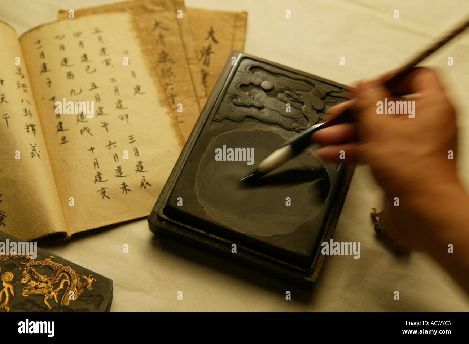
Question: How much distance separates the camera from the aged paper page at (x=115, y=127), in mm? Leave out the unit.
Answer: 524

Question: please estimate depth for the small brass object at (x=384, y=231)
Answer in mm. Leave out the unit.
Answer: 486

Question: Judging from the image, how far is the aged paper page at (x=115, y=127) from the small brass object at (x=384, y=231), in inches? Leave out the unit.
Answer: 10.5

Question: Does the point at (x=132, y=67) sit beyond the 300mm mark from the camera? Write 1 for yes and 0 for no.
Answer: 1

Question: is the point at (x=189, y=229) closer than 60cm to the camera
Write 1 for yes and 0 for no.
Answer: 1

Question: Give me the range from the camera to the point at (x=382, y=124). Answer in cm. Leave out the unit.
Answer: 39.7

